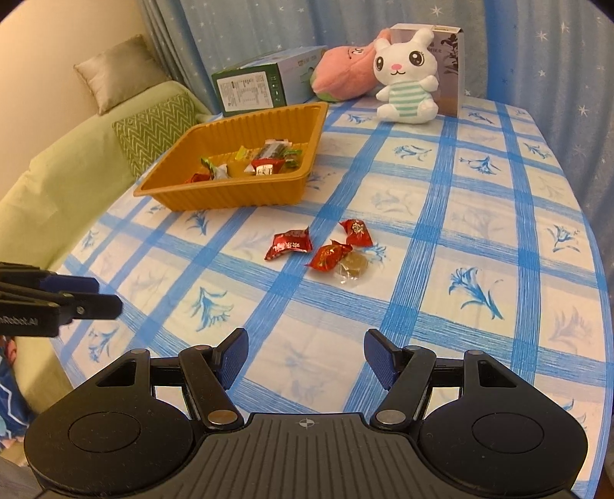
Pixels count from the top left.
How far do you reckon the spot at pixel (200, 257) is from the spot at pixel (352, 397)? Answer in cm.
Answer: Roughly 24.0 cm in a straight line.
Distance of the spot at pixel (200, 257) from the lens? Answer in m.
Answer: Approximately 0.336 m.
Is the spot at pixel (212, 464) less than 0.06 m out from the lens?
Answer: Yes
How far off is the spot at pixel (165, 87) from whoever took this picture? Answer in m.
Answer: 1.158 m from the camera.
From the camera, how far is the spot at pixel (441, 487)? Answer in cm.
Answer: Maybe 3.5 cm.
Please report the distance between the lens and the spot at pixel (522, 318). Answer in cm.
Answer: 20.4 cm from the camera.
